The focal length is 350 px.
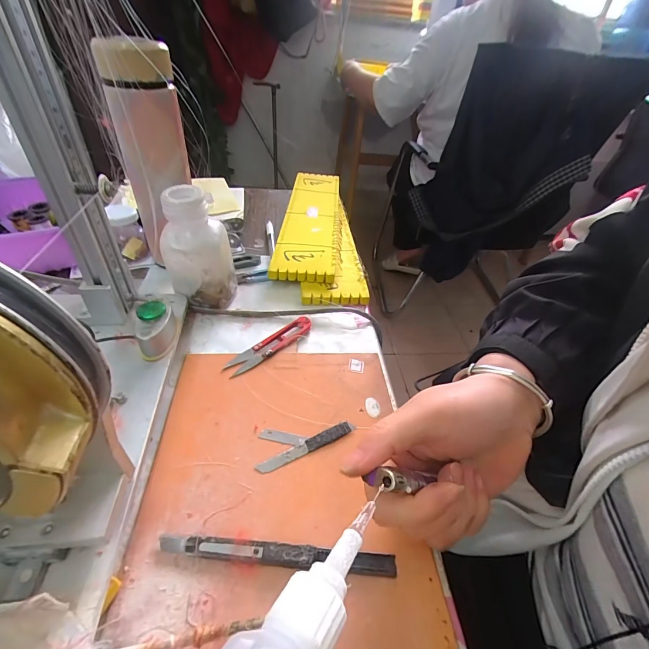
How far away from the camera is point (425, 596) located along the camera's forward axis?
0.663 feet

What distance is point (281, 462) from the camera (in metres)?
0.257

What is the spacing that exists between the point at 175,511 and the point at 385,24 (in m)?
1.974

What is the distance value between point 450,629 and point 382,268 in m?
1.621

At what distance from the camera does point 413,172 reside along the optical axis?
124.6 cm

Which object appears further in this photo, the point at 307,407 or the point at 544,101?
the point at 544,101

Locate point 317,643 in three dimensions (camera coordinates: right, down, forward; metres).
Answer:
(-0.002, 0.091, 0.098)

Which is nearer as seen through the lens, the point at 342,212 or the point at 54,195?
the point at 54,195

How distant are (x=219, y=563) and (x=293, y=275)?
11.48 inches

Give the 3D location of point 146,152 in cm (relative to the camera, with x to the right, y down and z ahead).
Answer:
(-18.3, -17.6, 35.4)

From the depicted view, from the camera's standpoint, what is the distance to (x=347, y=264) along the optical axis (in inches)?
17.83

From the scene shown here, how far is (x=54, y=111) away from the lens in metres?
0.231

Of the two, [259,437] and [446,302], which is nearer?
[259,437]

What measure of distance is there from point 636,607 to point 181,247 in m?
0.388

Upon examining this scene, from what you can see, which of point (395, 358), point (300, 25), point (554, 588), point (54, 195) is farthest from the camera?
point (300, 25)

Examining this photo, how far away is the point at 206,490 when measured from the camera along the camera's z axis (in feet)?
0.785

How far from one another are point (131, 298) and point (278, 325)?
0.489 ft

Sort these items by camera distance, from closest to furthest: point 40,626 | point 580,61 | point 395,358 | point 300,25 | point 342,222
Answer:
point 40,626, point 342,222, point 580,61, point 395,358, point 300,25

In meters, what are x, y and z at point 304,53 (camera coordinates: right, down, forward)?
(-0.088, -1.178, 1.499)

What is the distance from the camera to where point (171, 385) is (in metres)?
0.303

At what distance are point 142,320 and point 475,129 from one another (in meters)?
1.017

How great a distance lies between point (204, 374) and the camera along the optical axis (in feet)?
1.026

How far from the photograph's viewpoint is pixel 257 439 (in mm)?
271
